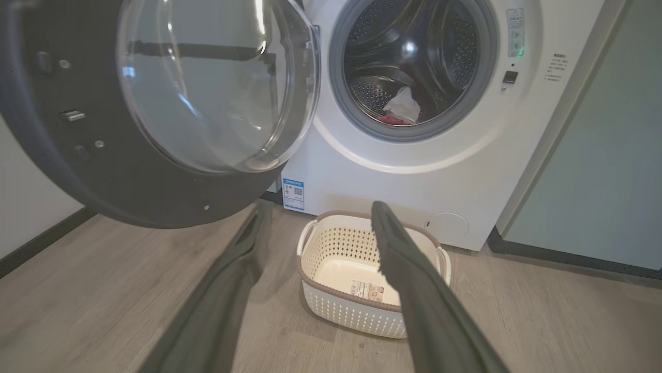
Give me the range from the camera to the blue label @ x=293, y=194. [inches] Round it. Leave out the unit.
31

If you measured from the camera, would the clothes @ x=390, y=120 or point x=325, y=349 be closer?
point x=325, y=349

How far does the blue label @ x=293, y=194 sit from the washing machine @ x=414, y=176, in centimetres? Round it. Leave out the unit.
37

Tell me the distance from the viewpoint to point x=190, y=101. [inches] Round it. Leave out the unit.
12

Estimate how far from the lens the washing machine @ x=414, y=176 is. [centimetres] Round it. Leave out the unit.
64

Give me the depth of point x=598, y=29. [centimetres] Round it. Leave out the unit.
40

